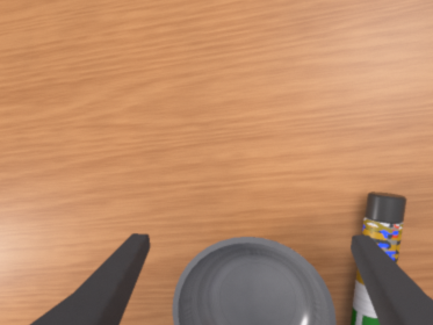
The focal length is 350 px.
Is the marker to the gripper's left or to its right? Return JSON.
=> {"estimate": "right"}
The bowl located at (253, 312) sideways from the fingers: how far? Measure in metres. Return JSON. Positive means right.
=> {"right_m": 0.002}
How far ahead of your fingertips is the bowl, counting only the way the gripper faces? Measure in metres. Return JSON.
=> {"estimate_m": 0.025}
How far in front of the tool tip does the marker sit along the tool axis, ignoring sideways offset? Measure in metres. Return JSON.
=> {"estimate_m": 0.007}
